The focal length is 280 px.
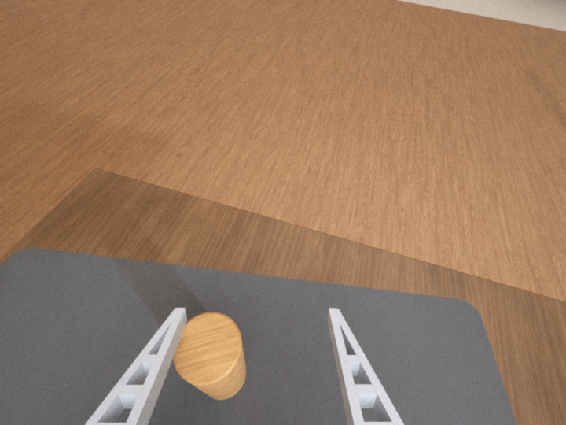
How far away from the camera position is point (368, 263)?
26.3cm

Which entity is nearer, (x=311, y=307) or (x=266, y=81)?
(x=311, y=307)

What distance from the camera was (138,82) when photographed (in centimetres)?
190.3

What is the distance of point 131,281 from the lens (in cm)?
23.5

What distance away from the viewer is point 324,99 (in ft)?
6.399

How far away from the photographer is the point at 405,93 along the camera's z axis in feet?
6.844

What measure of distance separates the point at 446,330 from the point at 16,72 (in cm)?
270.0

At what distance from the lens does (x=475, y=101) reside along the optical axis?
209.5 cm

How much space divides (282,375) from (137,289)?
0.134 m

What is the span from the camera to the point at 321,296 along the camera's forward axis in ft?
0.787

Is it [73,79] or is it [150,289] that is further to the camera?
[73,79]

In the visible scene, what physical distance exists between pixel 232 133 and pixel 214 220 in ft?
4.832

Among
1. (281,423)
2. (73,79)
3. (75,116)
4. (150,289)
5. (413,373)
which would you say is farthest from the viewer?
(73,79)

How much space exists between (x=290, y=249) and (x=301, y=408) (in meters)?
0.122

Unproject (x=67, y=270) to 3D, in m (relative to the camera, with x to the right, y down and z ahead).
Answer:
(-0.180, 0.048, 0.237)

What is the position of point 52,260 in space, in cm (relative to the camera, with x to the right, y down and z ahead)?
(-19.6, 4.0, 24.1)

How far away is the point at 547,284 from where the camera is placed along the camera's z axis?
3.967ft
